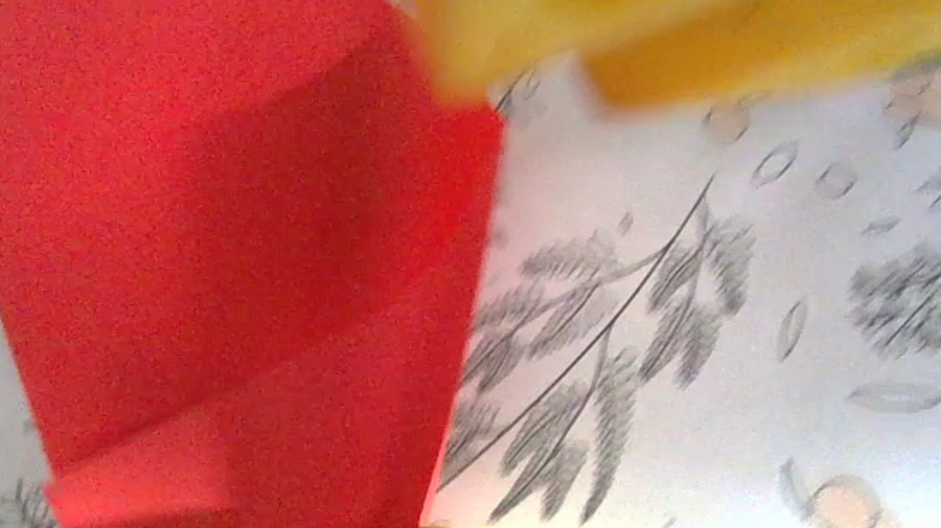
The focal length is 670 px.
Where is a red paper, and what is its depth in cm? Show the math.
Pixel: (226, 200)
Edge pixels: (8, 331), (492, 179)
Span in pixels = √((492 - 8)² + (331 - 179)²) = 507 px
Physical span ≈ 9.1 cm
Depth = focal length × physical span / span in pixels = 670 × 9.1 / 507 = 12.0 cm
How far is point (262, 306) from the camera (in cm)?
11.3
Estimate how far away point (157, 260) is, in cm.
11.7
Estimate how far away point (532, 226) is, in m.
0.123
